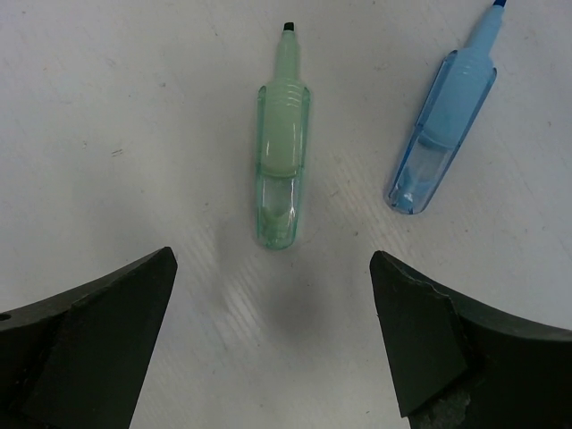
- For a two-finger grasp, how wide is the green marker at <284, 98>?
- about 2.5 centimetres
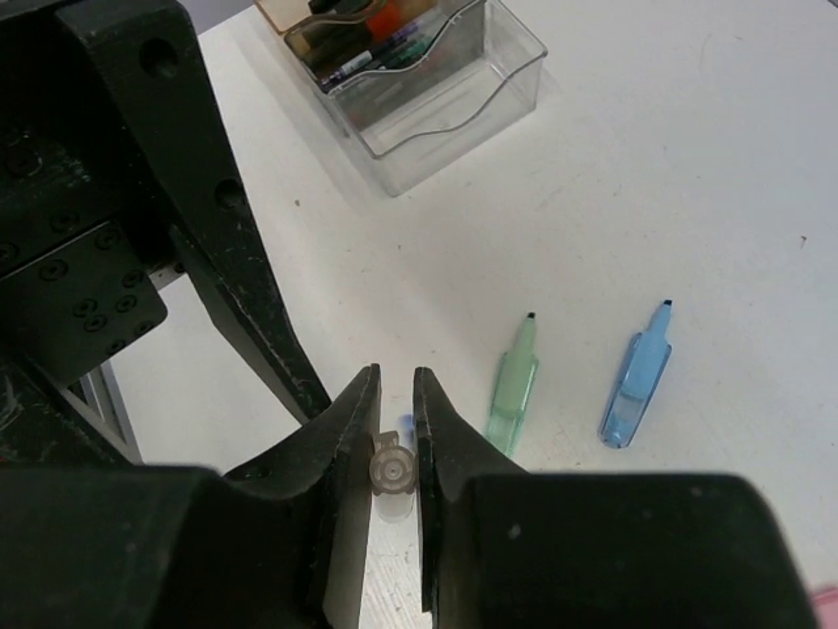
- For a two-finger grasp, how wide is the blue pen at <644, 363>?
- about 2.5 centimetres
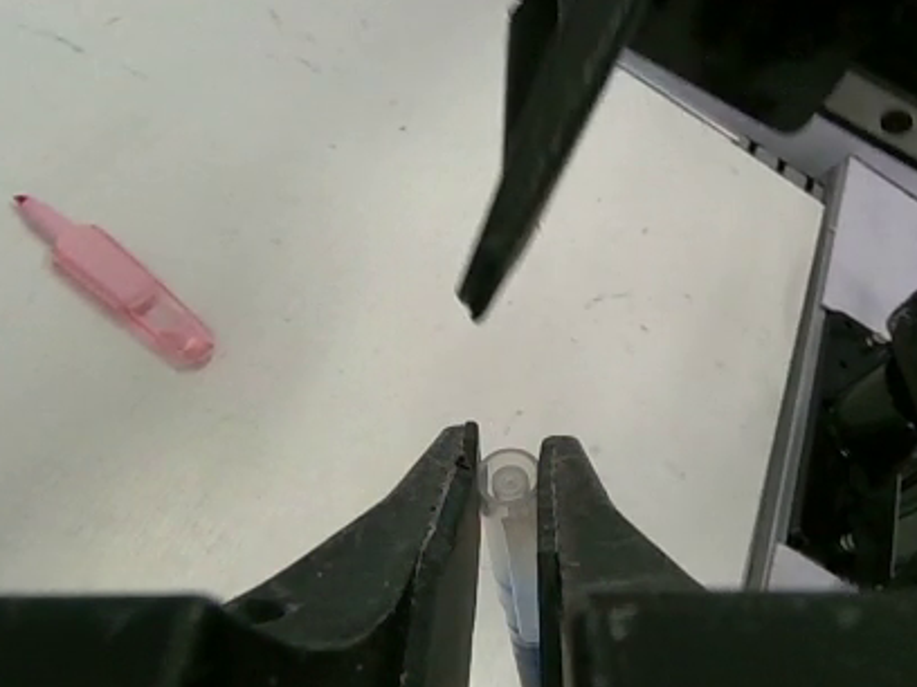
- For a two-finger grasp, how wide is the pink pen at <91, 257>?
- about 2.7 centimetres
